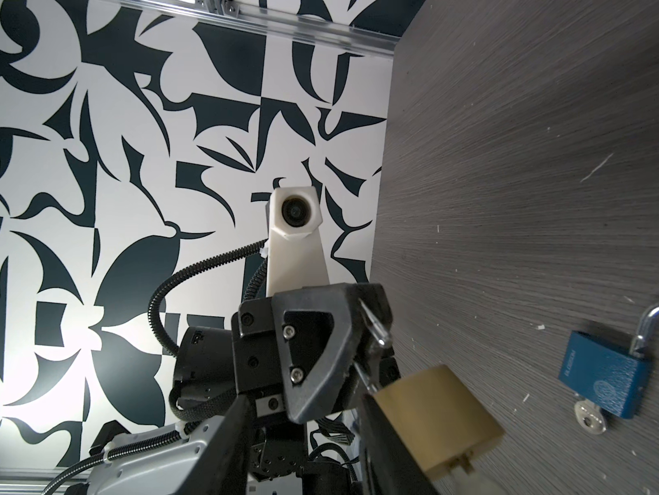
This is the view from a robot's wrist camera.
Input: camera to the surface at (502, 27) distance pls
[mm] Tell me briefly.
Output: It's 318 millimetres away.
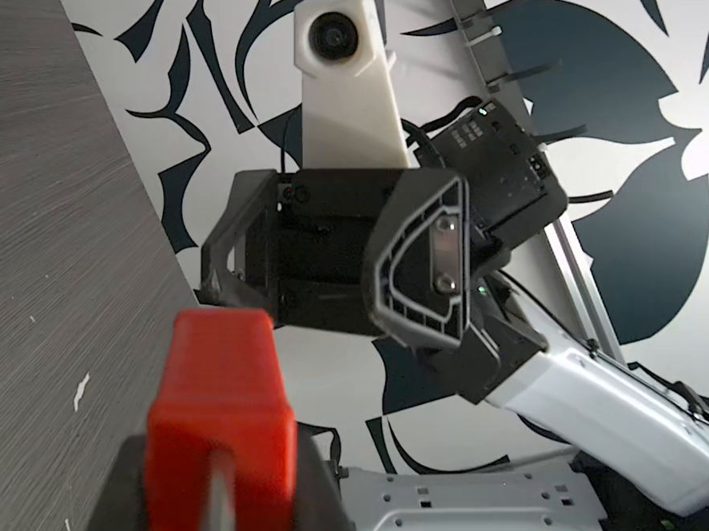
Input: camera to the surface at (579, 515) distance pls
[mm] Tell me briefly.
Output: It's 467 millimetres away.
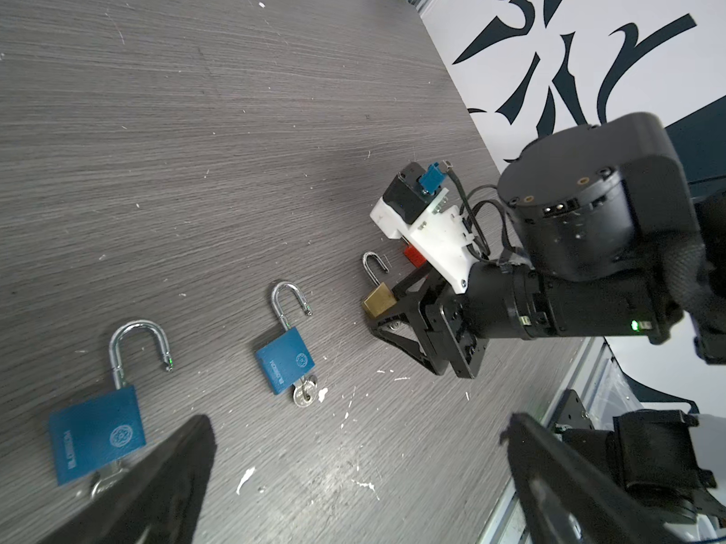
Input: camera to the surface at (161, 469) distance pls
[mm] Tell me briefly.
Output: It's 73 millimetres away.
